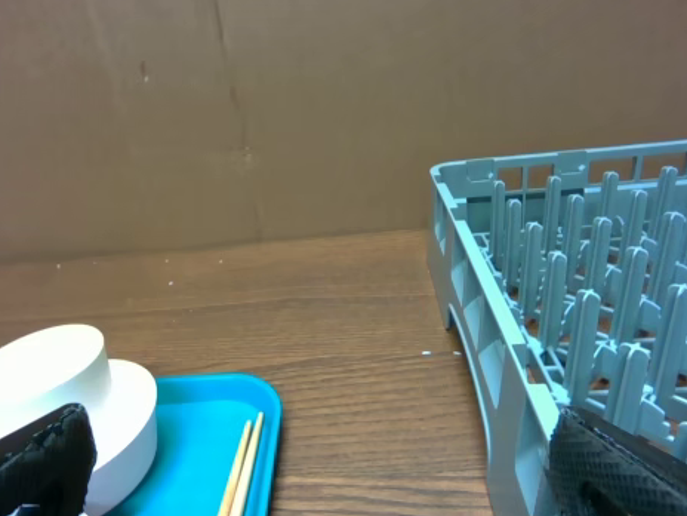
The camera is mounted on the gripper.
> How far away does point x=194, y=485 sit from the point where this was shot? Reply in plain English.
Close to 30.7 centimetres.
> Point x=356, y=384 is how far from the camera? Reply in plain English.
Its depth is about 38.3 centimetres.
> Looking at this photo, what's the depth of point x=452, y=414? Reply in plain English.
About 34.7 centimetres.
> How far into the scene is point x=64, y=57, counting from the camera? Reply in plain English.
Depth: 53.9 centimetres.
> Check: point x=262, y=498 nearer than 10 centimetres to camera? Answer yes or no.
no
> Camera distance of point x=513, y=230? Reply in plain English.
I'd say 47.7 centimetres.
> Not the pixel distance, the real one: how far is point x=194, y=485 from point x=262, y=498? Reply in plain English.
I'd say 5.7 centimetres.
